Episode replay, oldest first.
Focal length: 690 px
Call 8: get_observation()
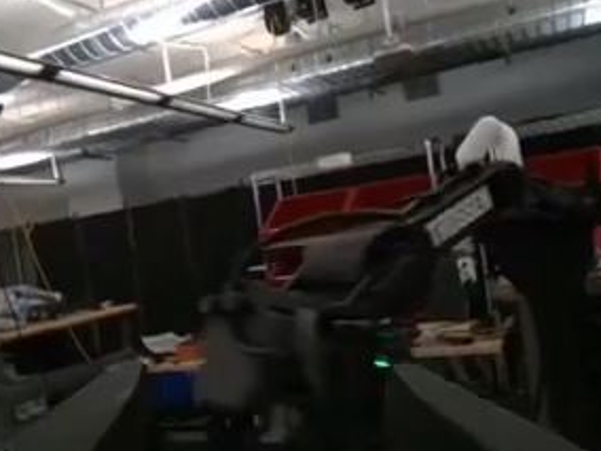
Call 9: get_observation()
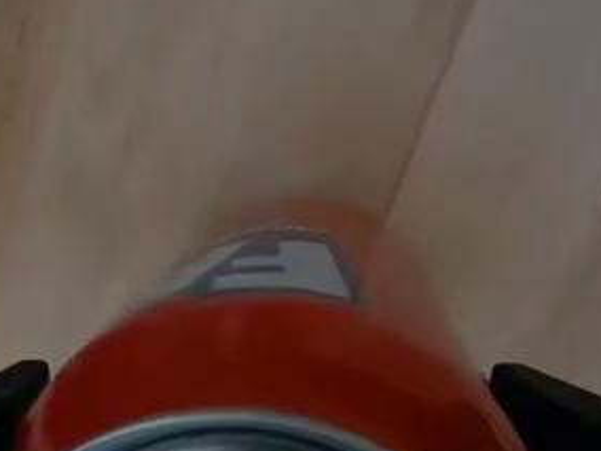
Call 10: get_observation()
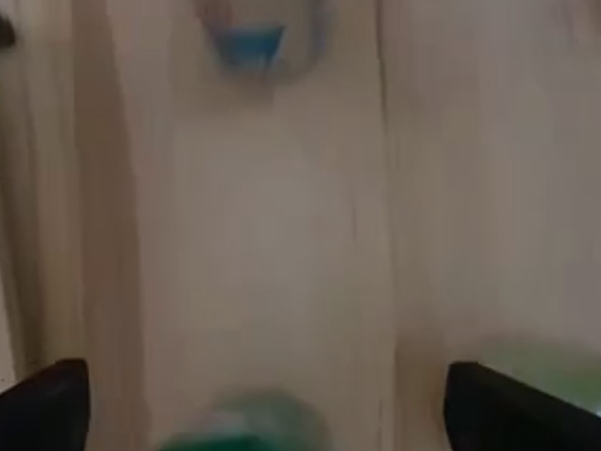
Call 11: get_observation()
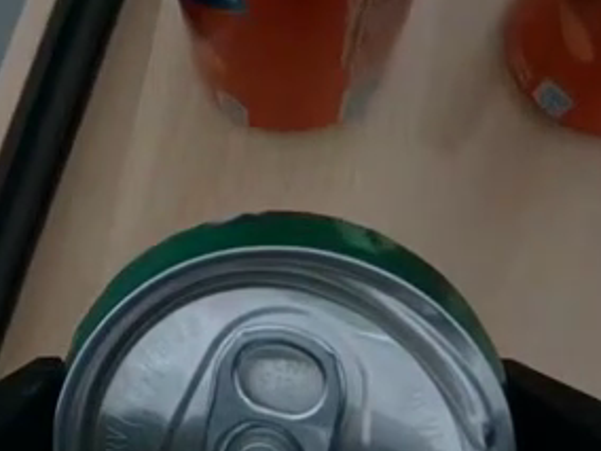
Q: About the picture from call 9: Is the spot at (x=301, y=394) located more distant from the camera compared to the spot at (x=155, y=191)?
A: No
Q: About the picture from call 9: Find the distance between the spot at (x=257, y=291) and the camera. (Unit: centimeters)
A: The camera is 8 cm from the spot at (x=257, y=291).
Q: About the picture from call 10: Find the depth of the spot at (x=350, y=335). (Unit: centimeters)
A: It's roughly 30 cm from the lens.
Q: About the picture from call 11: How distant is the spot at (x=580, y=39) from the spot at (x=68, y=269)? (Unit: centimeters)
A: About 18 cm apart.
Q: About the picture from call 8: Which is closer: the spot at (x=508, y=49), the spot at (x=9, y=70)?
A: The closer one is the spot at (x=9, y=70).
